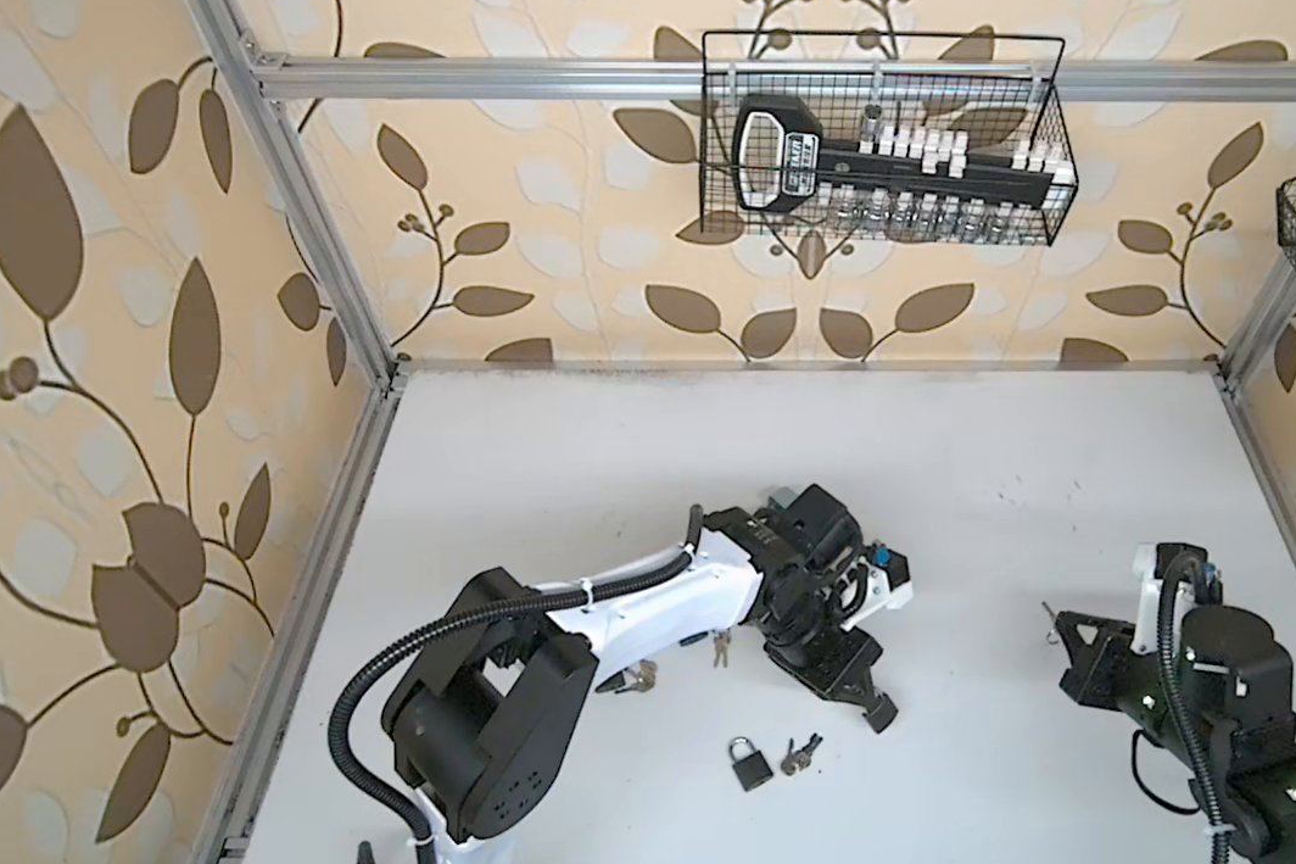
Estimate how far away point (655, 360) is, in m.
1.268
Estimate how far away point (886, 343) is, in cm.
124.1
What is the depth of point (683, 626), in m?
0.608
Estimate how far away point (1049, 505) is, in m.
1.084
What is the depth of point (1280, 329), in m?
1.185
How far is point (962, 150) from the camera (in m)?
0.837
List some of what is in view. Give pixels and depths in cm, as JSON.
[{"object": "black socket tool set", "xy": [781, 155], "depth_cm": 85.8}]
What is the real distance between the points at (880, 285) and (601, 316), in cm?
37.4
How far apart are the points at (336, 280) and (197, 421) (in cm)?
32.1
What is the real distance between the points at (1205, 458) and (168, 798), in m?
1.201
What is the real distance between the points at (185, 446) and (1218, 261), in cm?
118.8
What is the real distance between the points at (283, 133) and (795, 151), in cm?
58.0
